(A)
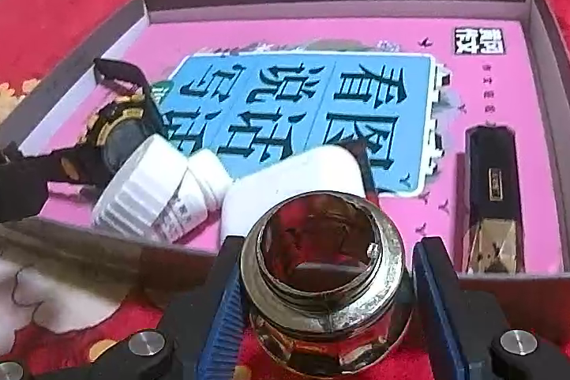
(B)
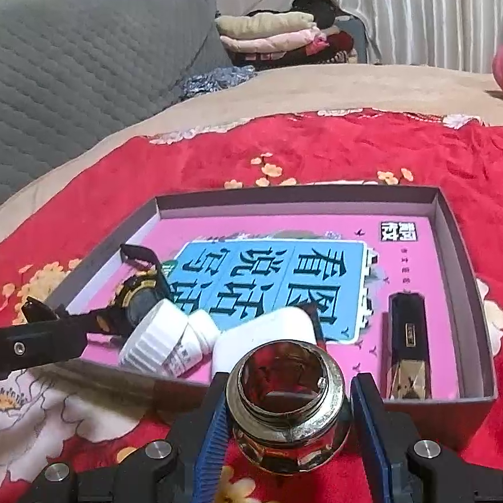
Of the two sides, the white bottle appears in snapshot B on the left.
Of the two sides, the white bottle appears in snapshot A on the left.
